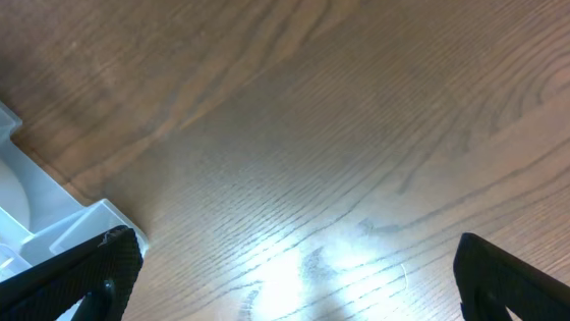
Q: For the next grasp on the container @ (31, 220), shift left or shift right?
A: left
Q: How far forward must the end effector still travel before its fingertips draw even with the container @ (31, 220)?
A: 18.2 centimeters
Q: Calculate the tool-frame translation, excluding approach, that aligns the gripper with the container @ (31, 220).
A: left: 25.5 centimeters, down: 13.6 centimeters
